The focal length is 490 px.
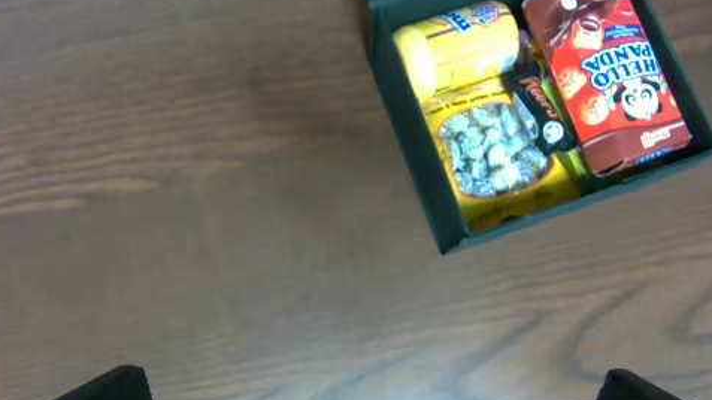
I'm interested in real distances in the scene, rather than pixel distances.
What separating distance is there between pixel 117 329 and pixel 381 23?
0.309 meters

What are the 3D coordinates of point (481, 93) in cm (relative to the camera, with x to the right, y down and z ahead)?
(10.0, -8.5, 38.7)

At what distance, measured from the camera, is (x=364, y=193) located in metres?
0.404

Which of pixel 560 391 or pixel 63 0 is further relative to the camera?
pixel 63 0

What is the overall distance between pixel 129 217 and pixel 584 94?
363mm

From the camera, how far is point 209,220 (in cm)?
39.8

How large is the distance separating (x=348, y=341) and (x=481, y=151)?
181 mm

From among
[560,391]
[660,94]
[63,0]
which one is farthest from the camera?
[63,0]

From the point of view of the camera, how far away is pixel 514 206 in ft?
1.218

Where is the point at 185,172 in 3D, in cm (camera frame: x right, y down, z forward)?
(-14.1, -2.3, 40.8)

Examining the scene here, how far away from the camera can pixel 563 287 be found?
386 mm

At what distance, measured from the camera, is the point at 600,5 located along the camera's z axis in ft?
1.151

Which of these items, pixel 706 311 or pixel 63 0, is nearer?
pixel 706 311

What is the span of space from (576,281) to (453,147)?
150 millimetres

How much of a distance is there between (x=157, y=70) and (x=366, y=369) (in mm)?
308

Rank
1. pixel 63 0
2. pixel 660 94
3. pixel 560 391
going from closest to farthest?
1. pixel 660 94
2. pixel 560 391
3. pixel 63 0

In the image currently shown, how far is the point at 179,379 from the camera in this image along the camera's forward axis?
369 mm

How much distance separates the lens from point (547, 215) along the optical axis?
323 millimetres

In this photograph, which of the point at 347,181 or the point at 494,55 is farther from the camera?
the point at 347,181

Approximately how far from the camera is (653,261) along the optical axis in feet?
1.283

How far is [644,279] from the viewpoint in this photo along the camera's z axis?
0.388 metres

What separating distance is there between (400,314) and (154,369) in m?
0.196

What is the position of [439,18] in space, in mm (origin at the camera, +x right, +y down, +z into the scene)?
(63, -135, 366)
